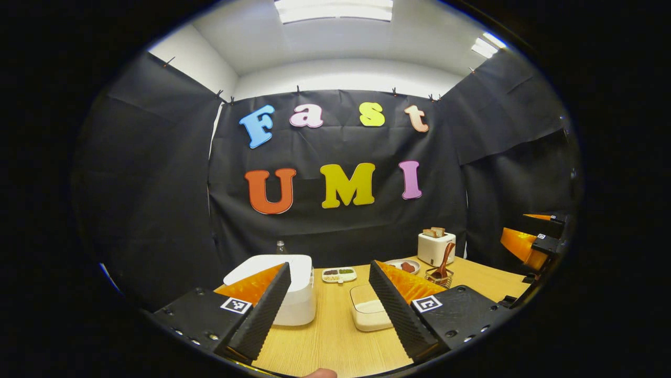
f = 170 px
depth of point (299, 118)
103.1 centimetres
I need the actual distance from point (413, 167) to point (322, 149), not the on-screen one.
63.3 centimetres
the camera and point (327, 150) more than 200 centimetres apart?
no
